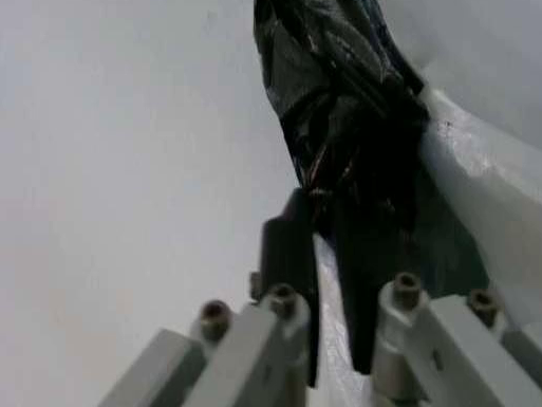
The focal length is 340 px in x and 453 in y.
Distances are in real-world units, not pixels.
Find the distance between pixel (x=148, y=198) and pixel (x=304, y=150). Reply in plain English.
They're about 122 millimetres apart.

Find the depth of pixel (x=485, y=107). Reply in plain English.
The camera is 121 millimetres from pixel (x=485, y=107).

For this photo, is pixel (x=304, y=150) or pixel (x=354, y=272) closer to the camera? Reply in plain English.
Pixel (x=354, y=272) is closer to the camera.

